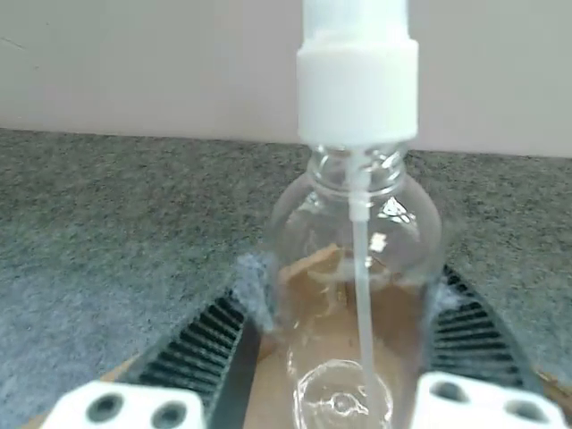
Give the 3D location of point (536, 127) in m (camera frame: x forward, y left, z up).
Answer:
(0.271, -0.169, 0.058)

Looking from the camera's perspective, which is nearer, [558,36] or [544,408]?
[544,408]

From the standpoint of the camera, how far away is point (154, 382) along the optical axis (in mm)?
86

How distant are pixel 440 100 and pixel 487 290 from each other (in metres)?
0.139

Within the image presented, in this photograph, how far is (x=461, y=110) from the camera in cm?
27.6

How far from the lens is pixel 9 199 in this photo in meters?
0.292

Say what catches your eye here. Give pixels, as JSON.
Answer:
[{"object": "held bottle", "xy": [384, 232]}]

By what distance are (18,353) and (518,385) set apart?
209 mm

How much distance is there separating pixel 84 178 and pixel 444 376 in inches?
11.69

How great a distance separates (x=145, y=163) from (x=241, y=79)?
0.099m

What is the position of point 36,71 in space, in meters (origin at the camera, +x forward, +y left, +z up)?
(0.338, 0.209, 0.119)

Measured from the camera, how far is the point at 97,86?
0.333 metres

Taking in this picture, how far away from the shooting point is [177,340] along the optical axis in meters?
0.097

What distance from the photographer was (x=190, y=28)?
283 millimetres

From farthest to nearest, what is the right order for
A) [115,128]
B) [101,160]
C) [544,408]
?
1. [115,128]
2. [101,160]
3. [544,408]

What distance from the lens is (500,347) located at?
0.284 feet

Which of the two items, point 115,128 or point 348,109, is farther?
point 115,128

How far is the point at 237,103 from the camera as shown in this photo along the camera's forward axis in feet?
1.027
